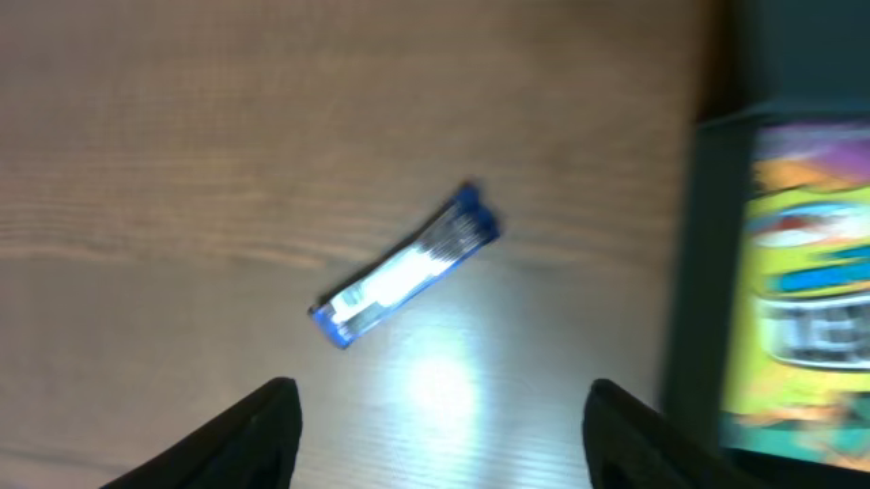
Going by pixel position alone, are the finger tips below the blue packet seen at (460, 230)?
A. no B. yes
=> B
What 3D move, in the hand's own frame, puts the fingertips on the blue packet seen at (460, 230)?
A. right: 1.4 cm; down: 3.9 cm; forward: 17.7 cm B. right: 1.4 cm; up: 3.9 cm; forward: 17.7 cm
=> A
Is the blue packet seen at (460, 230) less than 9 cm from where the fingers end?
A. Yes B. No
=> B
